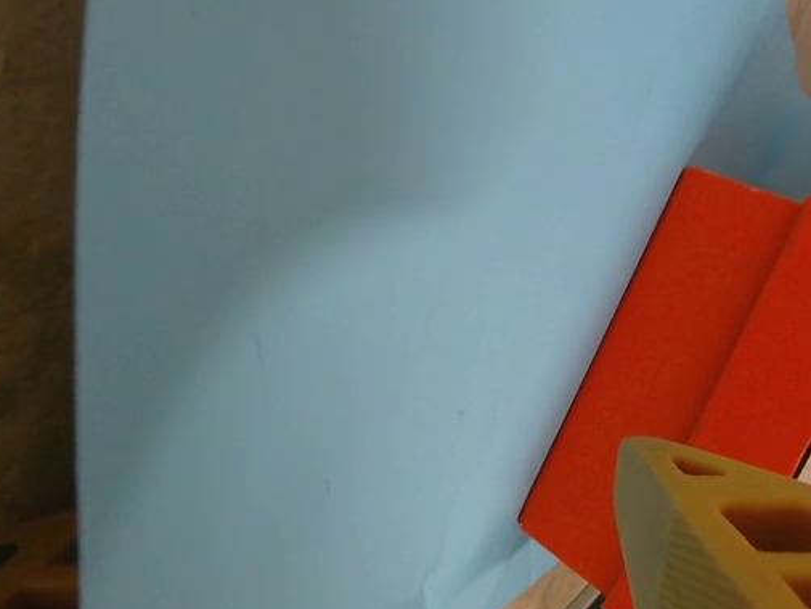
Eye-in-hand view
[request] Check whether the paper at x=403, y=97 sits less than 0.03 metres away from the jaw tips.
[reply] no
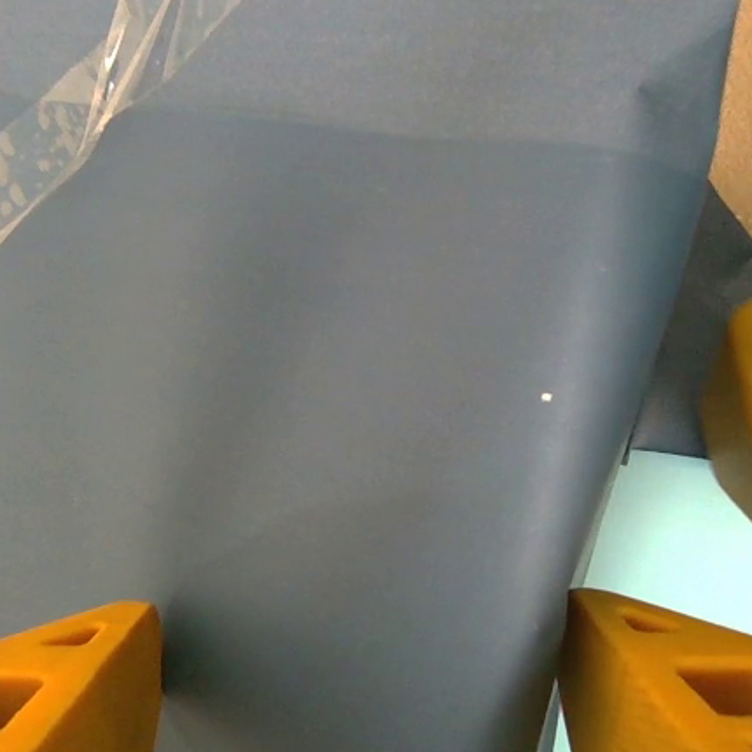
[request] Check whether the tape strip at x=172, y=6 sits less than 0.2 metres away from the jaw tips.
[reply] yes
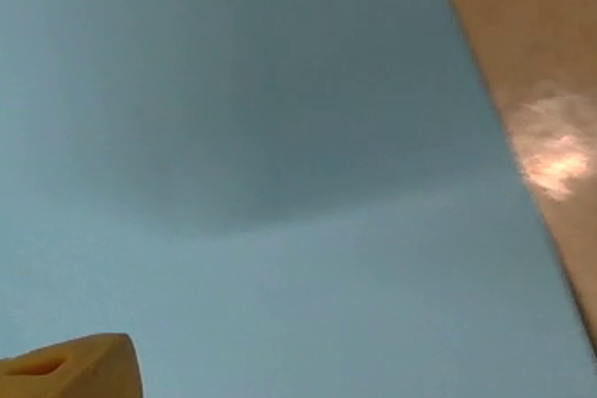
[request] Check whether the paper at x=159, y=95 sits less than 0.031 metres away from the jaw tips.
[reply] no
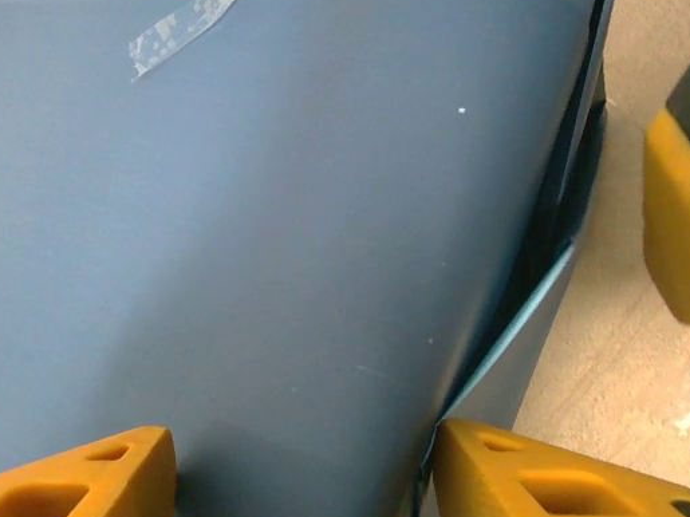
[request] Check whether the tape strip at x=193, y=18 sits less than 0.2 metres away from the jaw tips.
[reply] yes
